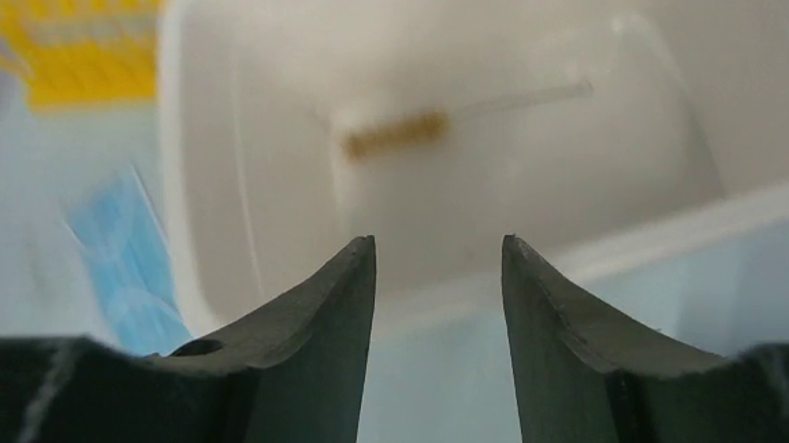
Let me know the depth of the pale blue square packet. Reply in plain English. Answer: Depth: 48.0 cm.
I'm aiming for the pale blue square packet: left or right from here? Reply in plain English. Answer: Left, no doubt.
